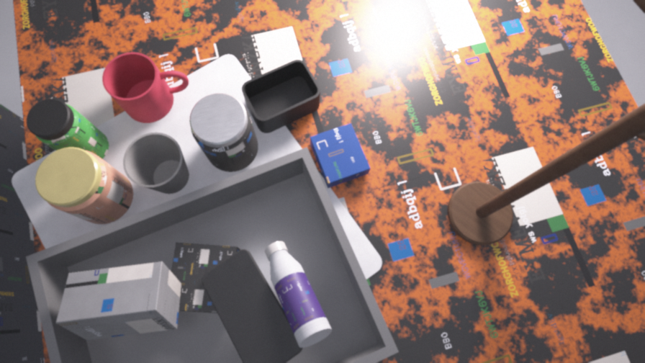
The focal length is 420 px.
For this image, determine the depth of the bottle located at x=296, y=297.
1. 122.8cm
2. 53.4cm
3. 81.0cm
Answer: 2
For this image, determine the depth of the jar located at x=65, y=127.
1. 29.0cm
2. 56.9cm
3. 14.8cm
4. 111.5cm
Answer: 2
For this image, determine the depth of the cup located at x=156, y=163.
1. 14.6cm
2. 142.4cm
3. 66.6cm
4. 31.1cm
Answer: 3
